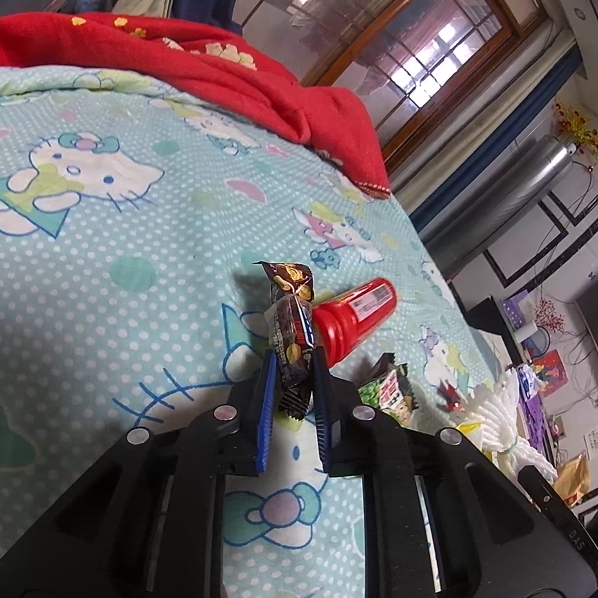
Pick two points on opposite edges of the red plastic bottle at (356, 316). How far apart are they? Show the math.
True size: about 2.9 cm
Edges: (345, 292), (366, 338)
Apparent size = sqrt((366 - 345)^2 + (338 - 292)^2) = 51 px
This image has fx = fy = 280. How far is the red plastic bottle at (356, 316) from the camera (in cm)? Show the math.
Distance = focal length * true size / apparent size = 280 * 2.9 / 51 = 15.9 cm
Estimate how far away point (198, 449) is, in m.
0.061
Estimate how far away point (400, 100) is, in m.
1.506
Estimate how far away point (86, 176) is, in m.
0.128
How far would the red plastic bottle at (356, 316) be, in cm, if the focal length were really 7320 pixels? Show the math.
Distance = focal length * true size / apparent size = 7320 * 2.9 / 51 = 416.2 cm
